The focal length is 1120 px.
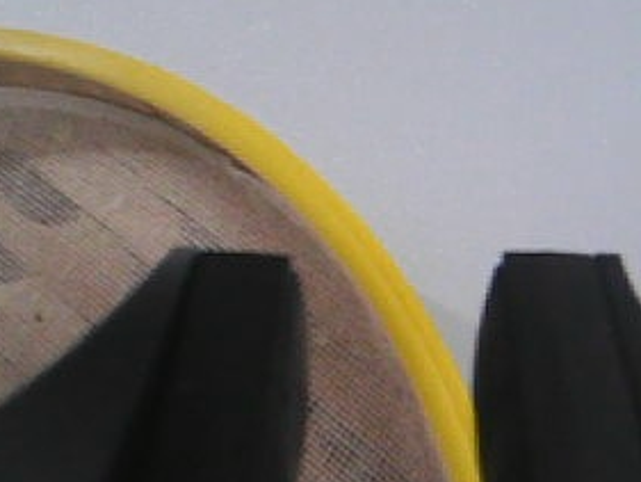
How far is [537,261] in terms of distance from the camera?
0.371 feet

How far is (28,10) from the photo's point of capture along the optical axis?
1.143 ft

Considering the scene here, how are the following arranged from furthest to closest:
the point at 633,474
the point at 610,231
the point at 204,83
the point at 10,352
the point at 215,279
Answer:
the point at 204,83 → the point at 610,231 → the point at 10,352 → the point at 215,279 → the point at 633,474

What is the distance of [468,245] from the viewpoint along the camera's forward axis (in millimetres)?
311

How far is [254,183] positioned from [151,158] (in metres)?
0.029

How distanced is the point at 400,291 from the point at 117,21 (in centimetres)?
14.7

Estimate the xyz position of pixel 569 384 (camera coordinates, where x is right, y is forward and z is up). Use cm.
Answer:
(2.0, 9.3, -1.2)

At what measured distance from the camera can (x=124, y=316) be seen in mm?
102

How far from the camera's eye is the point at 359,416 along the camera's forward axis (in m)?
0.265

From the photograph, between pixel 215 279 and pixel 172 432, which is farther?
pixel 215 279

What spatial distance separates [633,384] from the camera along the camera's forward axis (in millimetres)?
93

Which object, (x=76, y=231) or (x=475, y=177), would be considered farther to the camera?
(x=475, y=177)

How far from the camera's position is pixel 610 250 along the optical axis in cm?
30.3

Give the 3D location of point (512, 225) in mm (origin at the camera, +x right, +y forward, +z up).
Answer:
(53, 311, 4)

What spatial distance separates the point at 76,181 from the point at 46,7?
92 millimetres

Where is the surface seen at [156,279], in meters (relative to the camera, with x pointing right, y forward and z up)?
(-0.016, 0.109, -0.004)

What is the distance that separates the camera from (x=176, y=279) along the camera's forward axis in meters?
0.109

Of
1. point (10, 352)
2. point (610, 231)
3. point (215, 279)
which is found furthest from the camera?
point (610, 231)

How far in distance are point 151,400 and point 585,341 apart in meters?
0.037

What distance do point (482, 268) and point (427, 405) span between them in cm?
7.6

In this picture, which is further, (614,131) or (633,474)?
(614,131)

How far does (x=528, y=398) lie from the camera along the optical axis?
9.1 centimetres

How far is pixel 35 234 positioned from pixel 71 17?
0.093 metres
